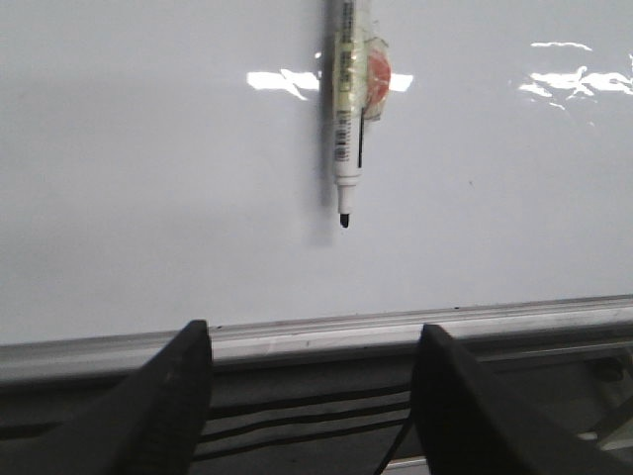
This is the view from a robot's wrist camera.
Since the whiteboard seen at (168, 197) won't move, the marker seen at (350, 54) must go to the left in the image to meet it.
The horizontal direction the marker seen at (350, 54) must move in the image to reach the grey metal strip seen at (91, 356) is left.
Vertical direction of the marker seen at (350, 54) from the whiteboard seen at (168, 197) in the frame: up
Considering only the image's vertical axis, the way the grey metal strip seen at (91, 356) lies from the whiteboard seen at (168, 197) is down.
